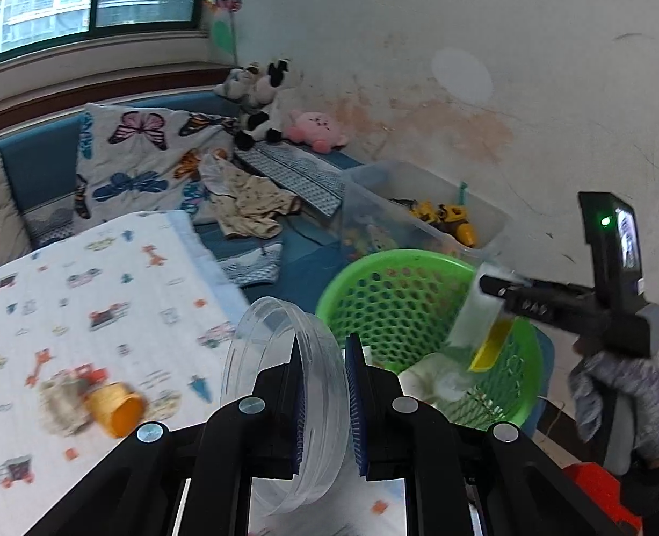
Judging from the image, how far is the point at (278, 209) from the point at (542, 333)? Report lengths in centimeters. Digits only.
92.8
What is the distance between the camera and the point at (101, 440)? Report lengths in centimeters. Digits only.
20.8
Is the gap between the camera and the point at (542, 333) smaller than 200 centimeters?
yep
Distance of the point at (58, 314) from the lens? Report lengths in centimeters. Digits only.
29.2
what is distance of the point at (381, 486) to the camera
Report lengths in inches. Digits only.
9.1
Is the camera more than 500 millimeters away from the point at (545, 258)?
yep
